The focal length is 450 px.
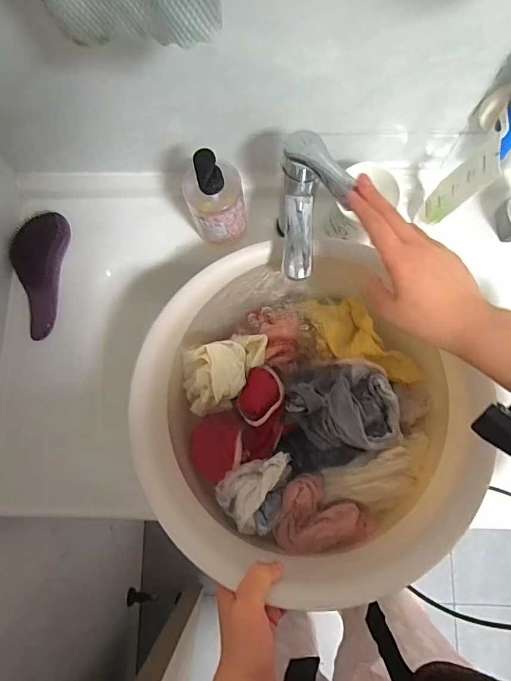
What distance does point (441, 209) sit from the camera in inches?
22.67

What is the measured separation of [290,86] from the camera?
1.554 feet

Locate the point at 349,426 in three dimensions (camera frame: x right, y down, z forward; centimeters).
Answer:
(10.1, 9.3, 48.2)

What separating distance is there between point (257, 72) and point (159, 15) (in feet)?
0.669

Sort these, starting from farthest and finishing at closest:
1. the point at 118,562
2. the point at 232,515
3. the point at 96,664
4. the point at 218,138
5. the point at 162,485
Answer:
the point at 118,562
the point at 96,664
the point at 218,138
the point at 232,515
the point at 162,485

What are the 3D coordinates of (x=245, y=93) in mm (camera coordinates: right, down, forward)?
(-11, -269, 487)

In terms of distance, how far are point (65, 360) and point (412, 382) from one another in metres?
0.468

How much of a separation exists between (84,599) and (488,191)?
1037mm

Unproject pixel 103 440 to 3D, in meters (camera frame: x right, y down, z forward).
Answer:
(-0.217, 0.143, 0.640)

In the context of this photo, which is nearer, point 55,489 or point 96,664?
point 55,489

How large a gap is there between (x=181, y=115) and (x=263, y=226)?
7.34 inches

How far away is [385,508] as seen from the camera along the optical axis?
507 millimetres

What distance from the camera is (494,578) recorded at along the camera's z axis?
1226mm

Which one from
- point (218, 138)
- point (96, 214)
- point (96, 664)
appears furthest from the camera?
point (96, 664)

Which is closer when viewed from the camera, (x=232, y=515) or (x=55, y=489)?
(x=232, y=515)

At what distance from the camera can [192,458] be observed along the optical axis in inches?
21.09

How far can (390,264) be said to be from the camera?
1.308 feet

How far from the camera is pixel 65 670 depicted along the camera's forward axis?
2.748 ft

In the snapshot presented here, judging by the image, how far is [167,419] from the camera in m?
0.511

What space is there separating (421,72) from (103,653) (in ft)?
4.051

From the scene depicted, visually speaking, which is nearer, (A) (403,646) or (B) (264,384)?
(B) (264,384)

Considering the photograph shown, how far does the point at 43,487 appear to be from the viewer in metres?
0.593

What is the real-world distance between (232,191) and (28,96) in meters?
0.253
